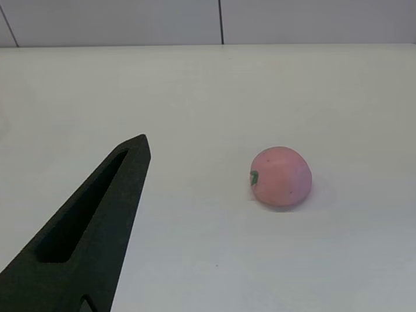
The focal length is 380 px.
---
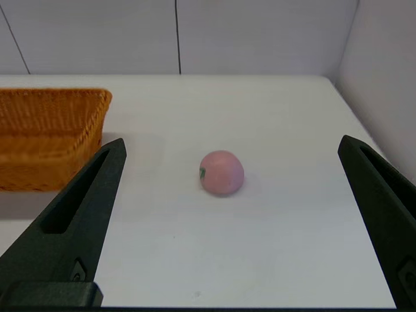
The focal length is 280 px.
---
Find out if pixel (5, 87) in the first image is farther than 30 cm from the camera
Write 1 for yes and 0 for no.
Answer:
1
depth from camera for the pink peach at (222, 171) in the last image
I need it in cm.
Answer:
The pink peach at (222, 171) in the last image sits about 34.8 cm away.
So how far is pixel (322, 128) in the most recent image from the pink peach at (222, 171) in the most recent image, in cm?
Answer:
Roughly 24.8 cm in a straight line.
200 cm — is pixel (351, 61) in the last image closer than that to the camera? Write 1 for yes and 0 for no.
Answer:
1
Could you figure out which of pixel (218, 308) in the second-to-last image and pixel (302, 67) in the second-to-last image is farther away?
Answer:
That's pixel (302, 67) in the second-to-last image.
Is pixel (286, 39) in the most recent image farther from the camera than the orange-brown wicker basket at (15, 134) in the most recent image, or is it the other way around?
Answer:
Pixel (286, 39) in the most recent image is further.
